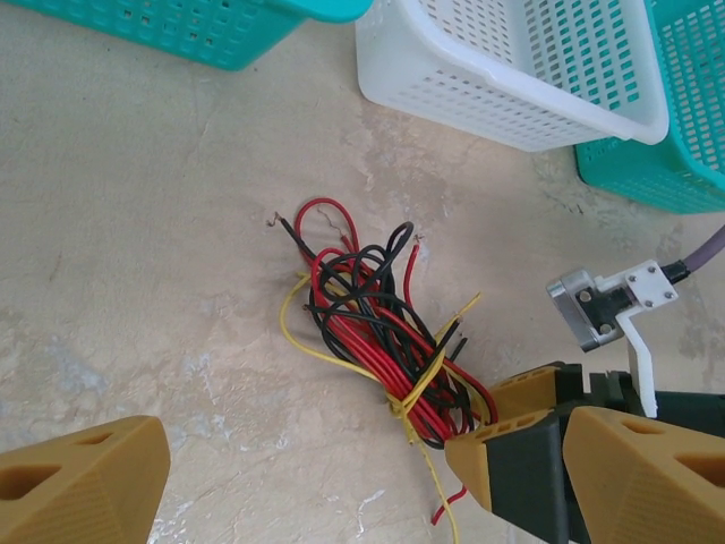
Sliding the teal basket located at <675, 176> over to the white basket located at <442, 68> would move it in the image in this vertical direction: up.
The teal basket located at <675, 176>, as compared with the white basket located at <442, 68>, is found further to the right in the image.
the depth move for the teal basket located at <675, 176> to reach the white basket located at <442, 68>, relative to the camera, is closer
